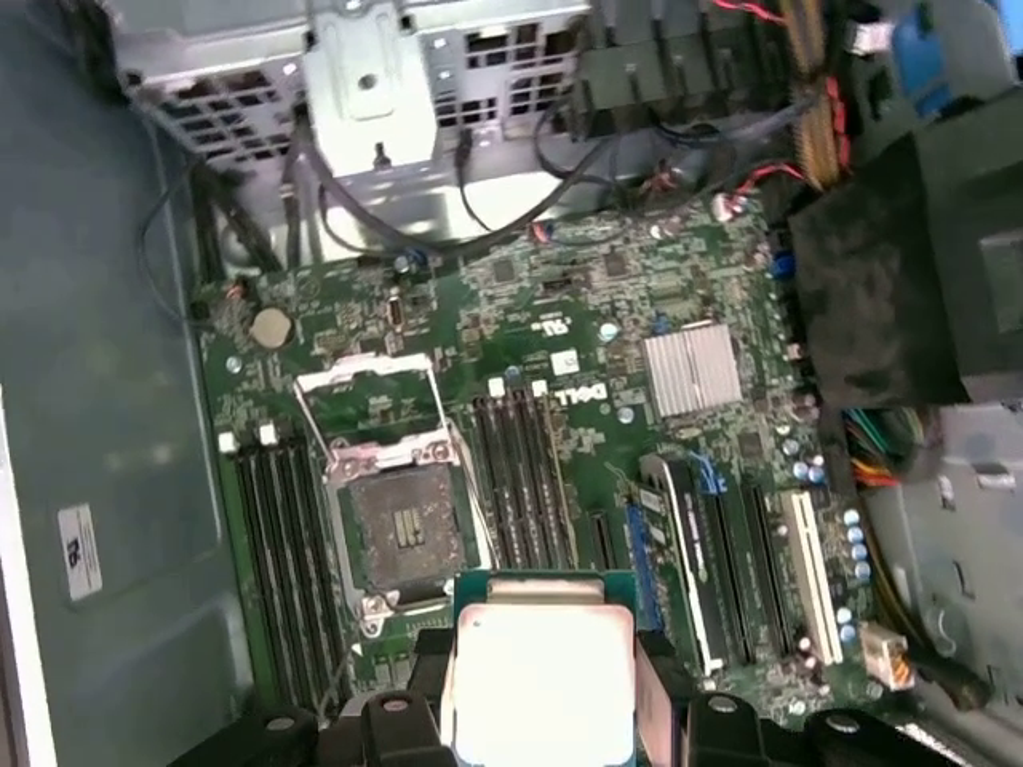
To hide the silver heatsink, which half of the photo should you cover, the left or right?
Right
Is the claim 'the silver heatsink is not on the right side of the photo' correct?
No
